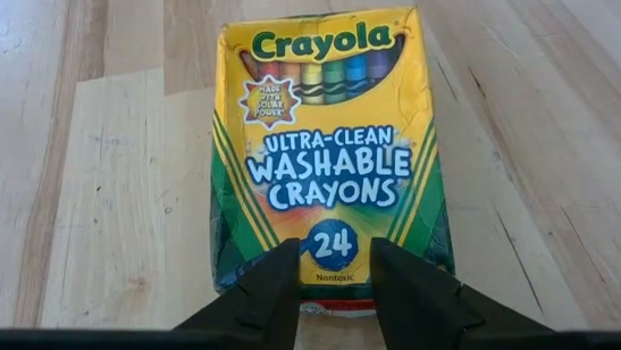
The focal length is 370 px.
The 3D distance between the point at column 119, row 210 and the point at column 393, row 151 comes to 11 centimetres.
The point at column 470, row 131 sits 15 centimetres from the camera.
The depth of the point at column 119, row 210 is 14 centimetres.
